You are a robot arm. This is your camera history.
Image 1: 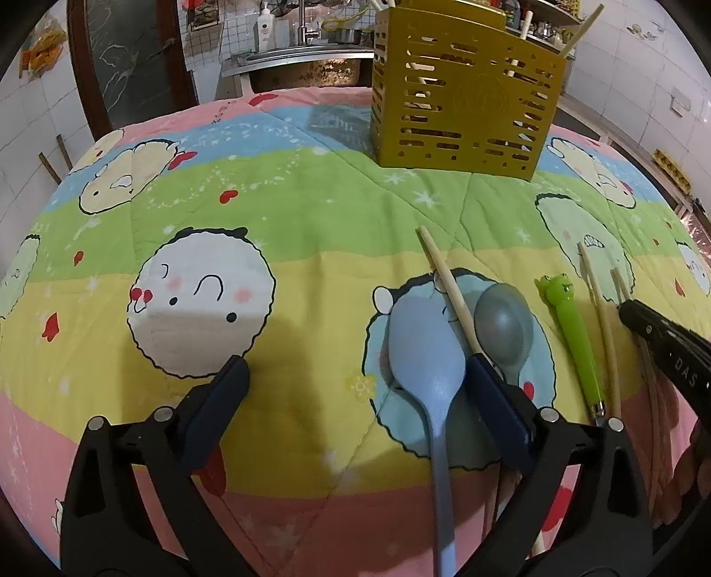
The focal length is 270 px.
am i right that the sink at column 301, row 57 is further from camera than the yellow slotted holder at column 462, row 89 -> yes
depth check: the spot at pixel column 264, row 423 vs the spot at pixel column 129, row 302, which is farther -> the spot at pixel column 129, row 302
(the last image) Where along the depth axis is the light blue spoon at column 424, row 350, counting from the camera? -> approximately 110 mm
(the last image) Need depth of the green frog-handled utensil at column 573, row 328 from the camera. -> approximately 113 mm
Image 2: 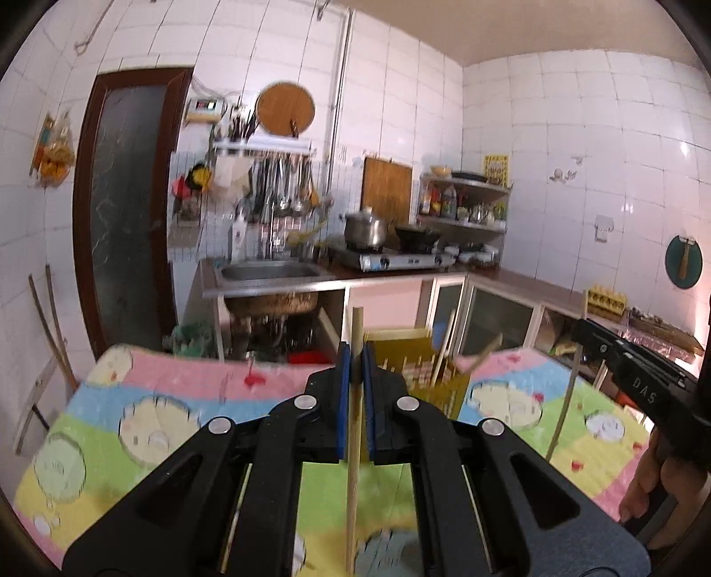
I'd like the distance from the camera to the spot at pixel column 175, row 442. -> approximately 269 mm
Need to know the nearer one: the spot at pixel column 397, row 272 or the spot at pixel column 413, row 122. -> the spot at pixel column 397, row 272
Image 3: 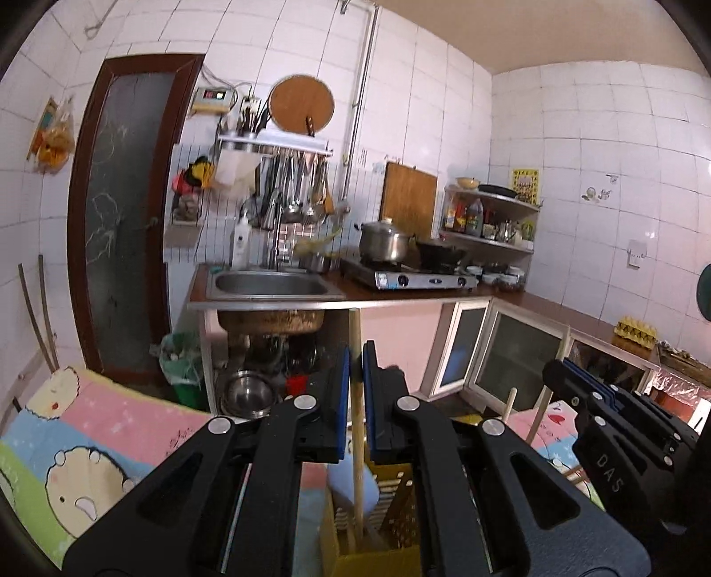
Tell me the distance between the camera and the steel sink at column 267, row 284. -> approximately 1086 mm
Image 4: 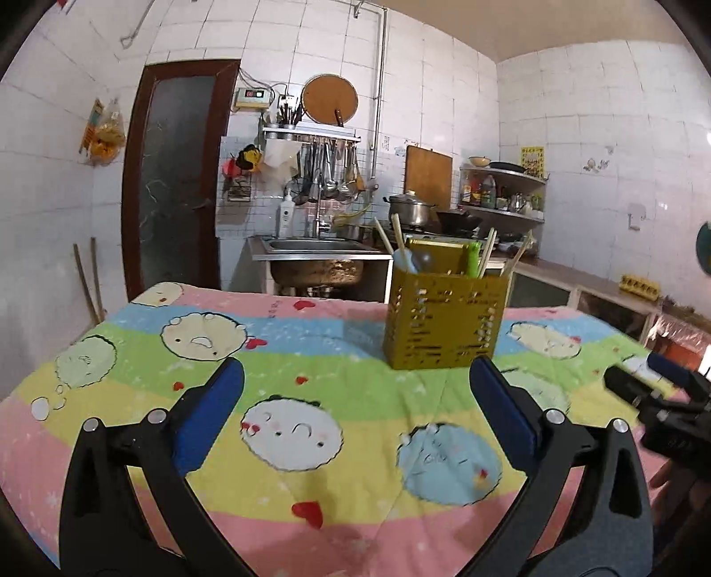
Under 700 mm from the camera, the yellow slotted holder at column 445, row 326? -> yes
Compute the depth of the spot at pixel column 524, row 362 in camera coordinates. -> approximately 351 mm
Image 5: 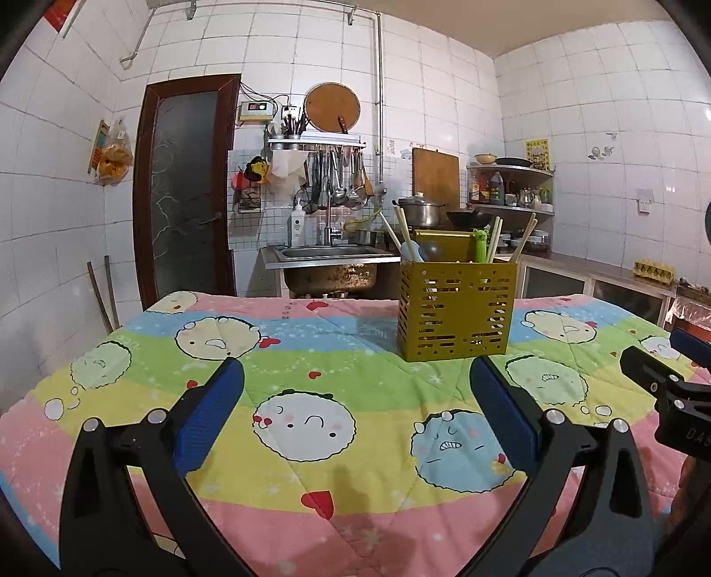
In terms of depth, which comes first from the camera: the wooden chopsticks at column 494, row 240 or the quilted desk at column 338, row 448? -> the quilted desk
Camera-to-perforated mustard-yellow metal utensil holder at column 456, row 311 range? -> approximately 329 mm
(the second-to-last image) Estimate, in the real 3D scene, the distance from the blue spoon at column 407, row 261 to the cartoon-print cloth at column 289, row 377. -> approximately 214 mm
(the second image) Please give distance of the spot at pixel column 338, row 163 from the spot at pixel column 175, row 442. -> approximately 1687 mm
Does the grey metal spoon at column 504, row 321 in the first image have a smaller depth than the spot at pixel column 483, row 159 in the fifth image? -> yes
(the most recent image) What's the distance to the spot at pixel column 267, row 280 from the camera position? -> approximately 1604 mm
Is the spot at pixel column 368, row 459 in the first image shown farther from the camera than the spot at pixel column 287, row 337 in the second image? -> no
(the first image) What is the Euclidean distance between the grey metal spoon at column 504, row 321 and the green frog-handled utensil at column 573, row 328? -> approximately 50 mm
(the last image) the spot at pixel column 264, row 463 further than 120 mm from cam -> yes
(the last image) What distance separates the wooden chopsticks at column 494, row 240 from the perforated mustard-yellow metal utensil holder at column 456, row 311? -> approximately 145 mm
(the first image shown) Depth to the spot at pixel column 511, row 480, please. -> approximately 76 mm
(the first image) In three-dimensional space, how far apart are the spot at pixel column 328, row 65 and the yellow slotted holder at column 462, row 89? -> approximately 919 mm
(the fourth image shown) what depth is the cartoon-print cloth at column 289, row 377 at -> approximately 301 mm
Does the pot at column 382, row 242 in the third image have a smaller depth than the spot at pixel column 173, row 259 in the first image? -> no
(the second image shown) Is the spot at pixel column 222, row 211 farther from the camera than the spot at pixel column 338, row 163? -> no
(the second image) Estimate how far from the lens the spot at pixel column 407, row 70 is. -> approximately 1701 mm
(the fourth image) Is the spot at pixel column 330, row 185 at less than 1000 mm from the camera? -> no
